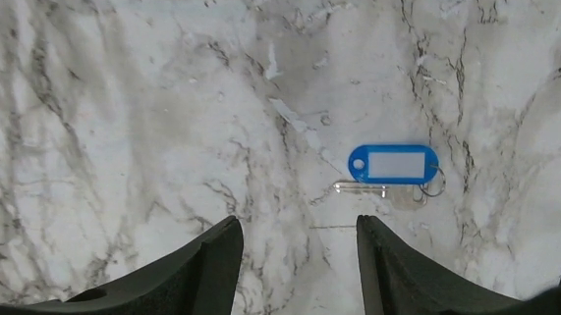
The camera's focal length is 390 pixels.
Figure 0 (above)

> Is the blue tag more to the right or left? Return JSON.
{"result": "right"}
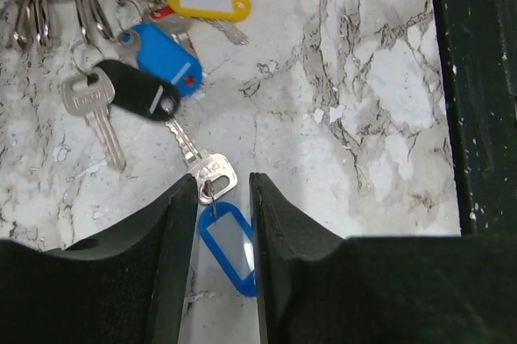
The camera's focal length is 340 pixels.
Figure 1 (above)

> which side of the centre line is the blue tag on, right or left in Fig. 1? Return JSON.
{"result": "left"}
